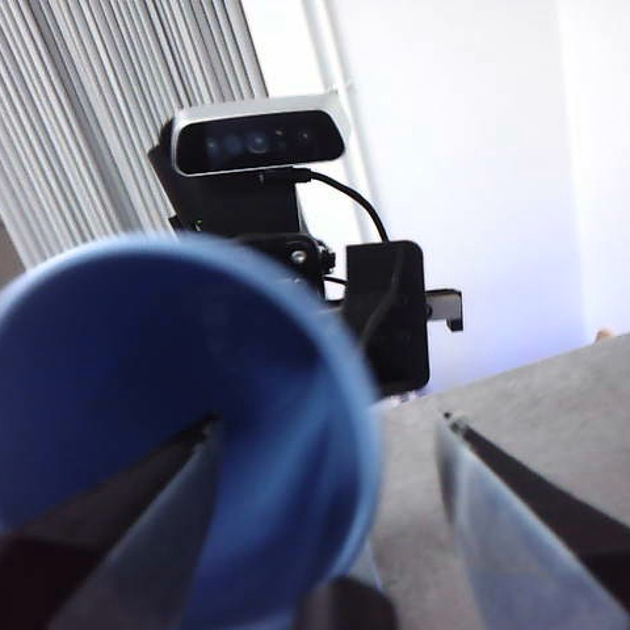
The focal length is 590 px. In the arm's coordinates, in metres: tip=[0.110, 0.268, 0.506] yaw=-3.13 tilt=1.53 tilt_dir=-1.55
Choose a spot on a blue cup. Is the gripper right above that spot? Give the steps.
Blue cup: at (159, 395)
Spot straight below the gripper: (337, 427)
Error right in the image ≈ -0.049 m
Error up in the image ≈ 0.026 m
Image right, in the arm's axes = (cos(yaw), sin(yaw)) = (cos(-3.13), sin(-3.13)) = (-1.000, -0.012)
Image up, in the arm's axes = (-sin(yaw), cos(yaw)) = (0.012, -1.000)
Move = error right × image right + error up × image up = -0.049 × (-1.000, -0.012) + 0.026 × (0.012, -1.000) = (0.049, -0.025) m
Target = tip + move = (0.110, 0.268) + (0.049, -0.025) = (0.159, 0.243) m
Distance to move = √(0.049² + (-0.025)²) = 0.055 m
Lined up (within 0.02 m)? 0.055 ≥ 0.02, so no
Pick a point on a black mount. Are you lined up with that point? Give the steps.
Black mount: at (236, 202)
Spot straight below the gripper: (337, 427)
Error right in the image ≈ -0.040 m
Error up in the image ≈ 0.144 m
Image right, in the arm's axes = (cos(yaw), sin(yaw)) = (cos(-3.13), sin(-3.13)) = (-1.000, -0.012)
Image up, in the arm's axes = (-sin(yaw), cos(yaw)) = (0.012, -1.000)
Move = error right × image right + error up × image up = -0.040 × (-1.000, -0.012) + 0.144 × (0.012, -1.000) = (0.042, -0.144) m
Target = tip + move = (0.110, 0.268) + (0.042, -0.144) = (0.152, 0.124) m
Distance to move = √(0.042² + (-0.144)²) = 0.150 m
Lined up (within 0.02 m)? 0.150 ≥ 0.02, so no
